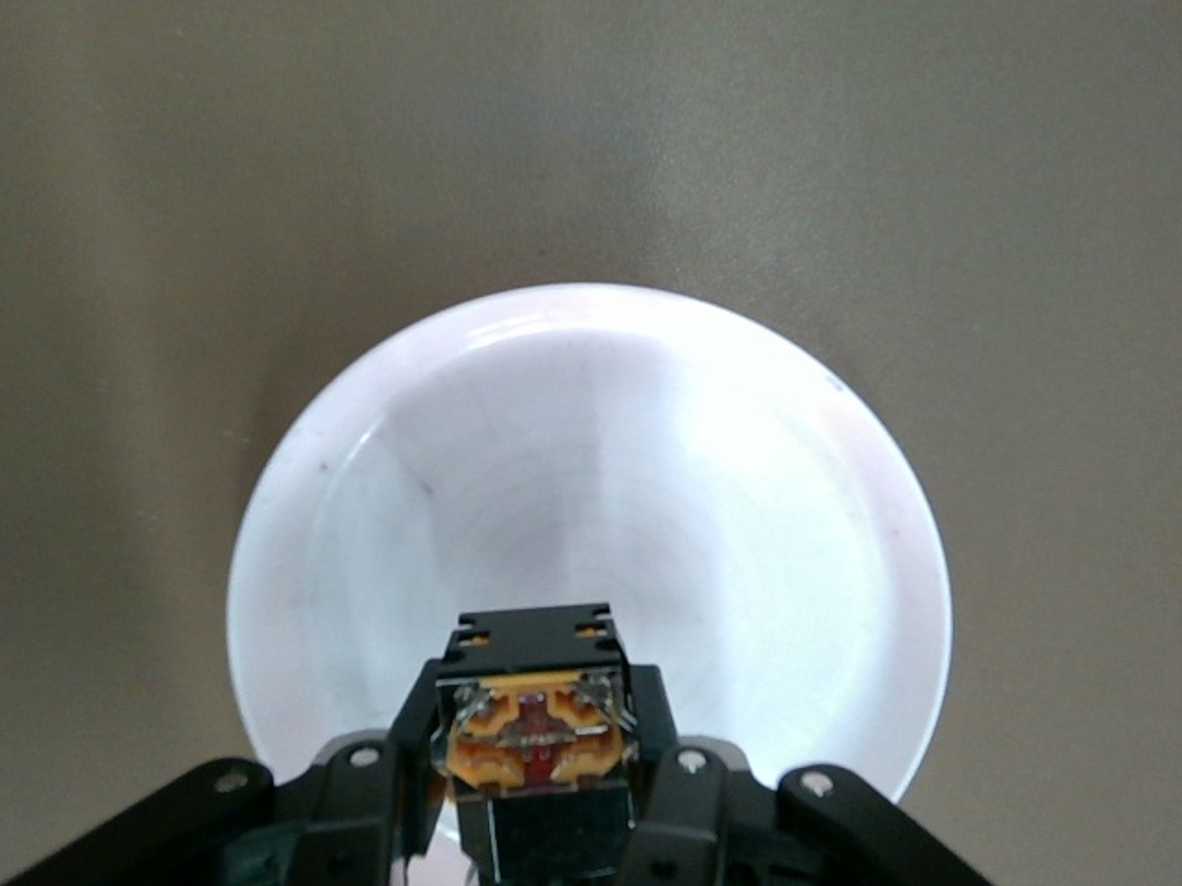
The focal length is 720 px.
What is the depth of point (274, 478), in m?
0.18
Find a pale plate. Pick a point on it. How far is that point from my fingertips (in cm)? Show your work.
Where the fingertips would meet: at (548, 706), depth: about 16.4 cm
Pale plate: at (630, 447), depth: about 18.9 cm
Ahead = object depth - fingertip depth = 18.9 - 16.4 = 2.5 cm
Right of the fingertips: about 2.0 cm
Down from the fingertips: about -5.9 cm
Total distance = sqrt(ahead^2 + right^2 + down^2) = sqrt(2.5^2 + 2.0^2 + (-5.9)^2) = 6.7 cm
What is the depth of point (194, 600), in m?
0.20
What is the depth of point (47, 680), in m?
0.21
